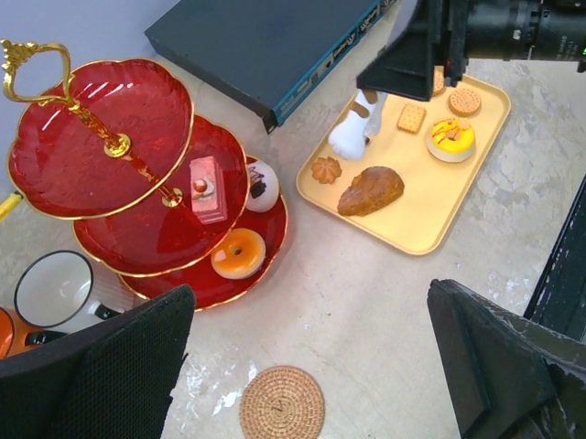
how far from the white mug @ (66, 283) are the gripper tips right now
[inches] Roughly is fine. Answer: 17 inches
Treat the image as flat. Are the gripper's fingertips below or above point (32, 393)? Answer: above
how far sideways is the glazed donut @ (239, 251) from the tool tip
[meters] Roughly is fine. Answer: 0.12 meters left
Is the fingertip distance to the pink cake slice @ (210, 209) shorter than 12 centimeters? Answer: no
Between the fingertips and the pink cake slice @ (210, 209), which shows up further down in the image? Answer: the fingertips
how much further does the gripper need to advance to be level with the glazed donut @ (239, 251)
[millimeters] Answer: 232 millimeters
